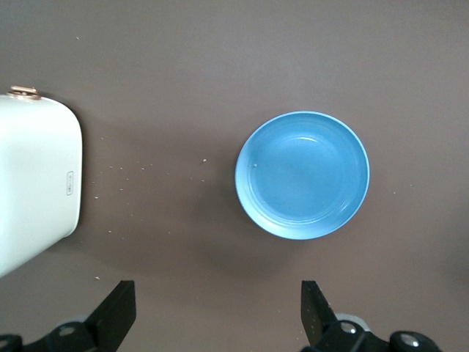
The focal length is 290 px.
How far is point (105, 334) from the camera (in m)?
0.12
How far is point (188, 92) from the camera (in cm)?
42.7
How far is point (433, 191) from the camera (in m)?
0.44
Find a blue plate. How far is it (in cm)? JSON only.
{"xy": [303, 165], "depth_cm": 43.7}
